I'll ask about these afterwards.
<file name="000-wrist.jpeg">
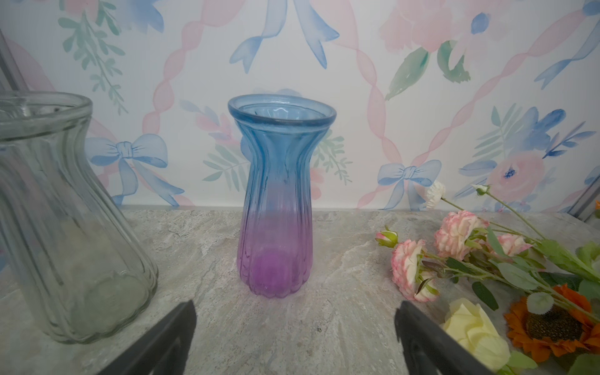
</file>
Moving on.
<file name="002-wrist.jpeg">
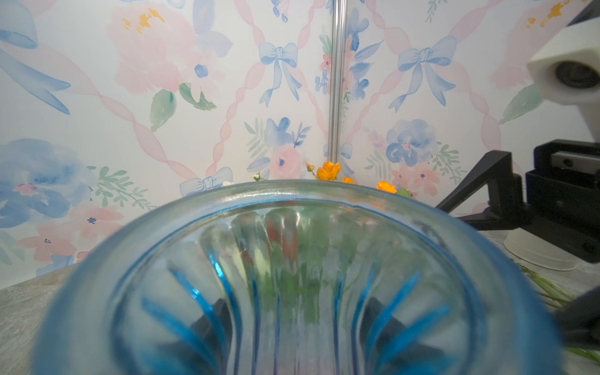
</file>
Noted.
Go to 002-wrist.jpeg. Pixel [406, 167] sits sixty-eight centimetres from the camera.
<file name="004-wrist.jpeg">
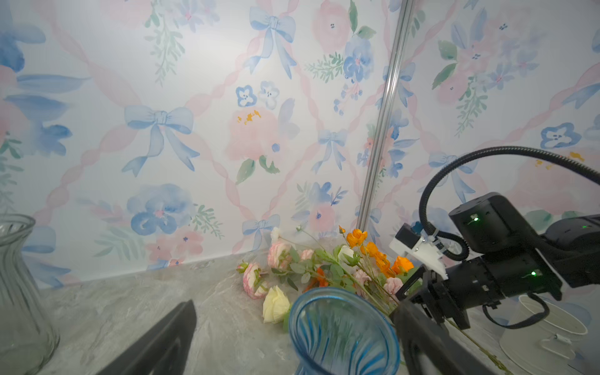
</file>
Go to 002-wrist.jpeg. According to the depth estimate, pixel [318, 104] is seventy-seven centimetres from the camera.
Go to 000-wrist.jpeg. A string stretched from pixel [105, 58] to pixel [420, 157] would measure fifty-eight centimetres.
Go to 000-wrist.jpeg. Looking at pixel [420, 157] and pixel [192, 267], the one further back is pixel [420, 157].
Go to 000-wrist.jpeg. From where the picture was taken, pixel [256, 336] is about twenty-four centimetres away.
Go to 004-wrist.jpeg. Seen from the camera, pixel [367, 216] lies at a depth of ninety-nine centimetres.
